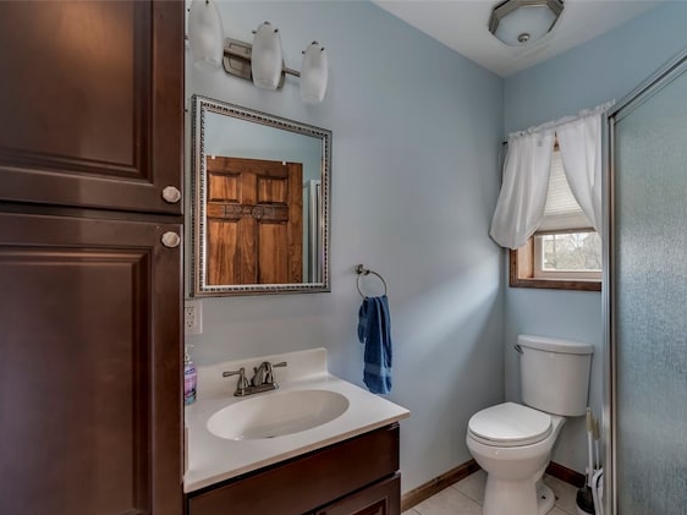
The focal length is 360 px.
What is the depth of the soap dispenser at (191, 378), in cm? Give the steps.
Endpoints: (190, 344), (191, 404)
Real size ≈ 19.8 cm
Size in pixels = sqrt((191 - 190)^2 + (404 - 344)^2) = 60 px
Depth = focal length * real size / size in pixels = 360 * 19.8 / 60 = 118.8 cm
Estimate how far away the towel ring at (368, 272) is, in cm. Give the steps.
Endpoints: (363, 264), (363, 298)
Real size ≈ 16.0 cm
Size in pixels = 298 - 264 = 34 px
Depth = focal length * real size / size in pixels = 360 * 16.0 / 34 = 169.4 cm
